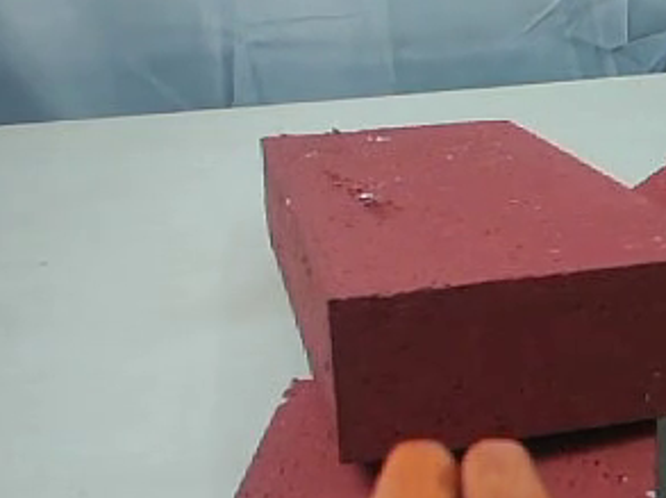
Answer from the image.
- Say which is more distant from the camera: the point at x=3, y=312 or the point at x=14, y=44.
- The point at x=14, y=44.
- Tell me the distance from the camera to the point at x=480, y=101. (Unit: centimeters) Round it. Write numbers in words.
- Sixty-eight centimetres.
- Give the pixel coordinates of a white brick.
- No white brick in view.
